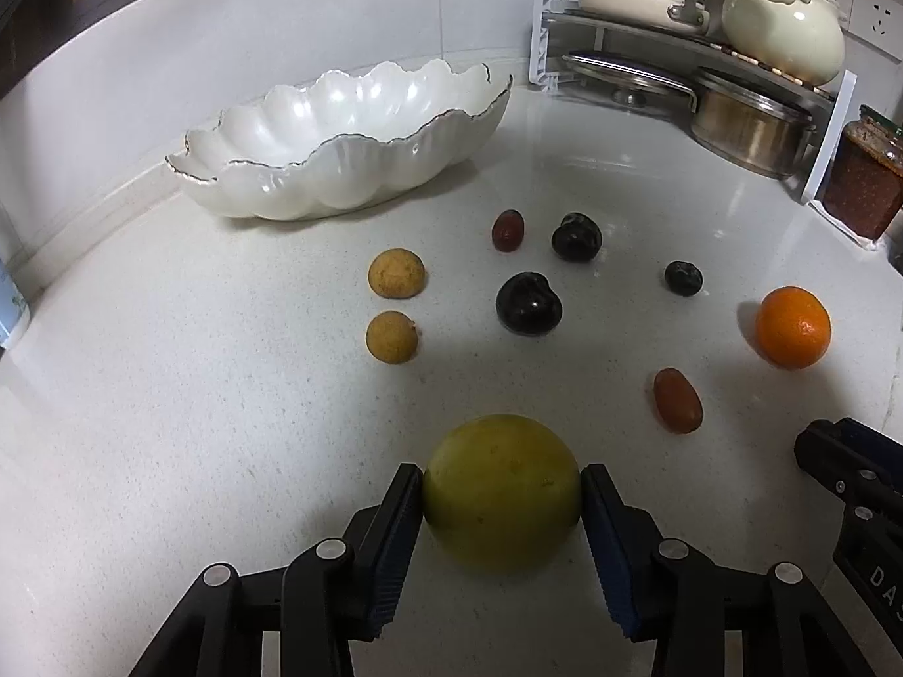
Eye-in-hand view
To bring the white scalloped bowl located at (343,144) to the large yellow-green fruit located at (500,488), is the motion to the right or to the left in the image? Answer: right
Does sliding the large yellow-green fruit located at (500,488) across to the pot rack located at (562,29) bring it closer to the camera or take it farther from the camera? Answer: farther
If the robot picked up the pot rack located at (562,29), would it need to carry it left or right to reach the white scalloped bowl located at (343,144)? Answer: left
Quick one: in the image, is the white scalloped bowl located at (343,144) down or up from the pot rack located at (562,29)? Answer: down
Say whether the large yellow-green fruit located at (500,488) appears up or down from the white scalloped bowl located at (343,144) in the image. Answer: down
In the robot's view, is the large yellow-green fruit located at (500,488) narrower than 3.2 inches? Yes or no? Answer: yes
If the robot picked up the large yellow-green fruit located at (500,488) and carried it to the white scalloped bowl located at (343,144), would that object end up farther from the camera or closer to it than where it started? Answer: farther
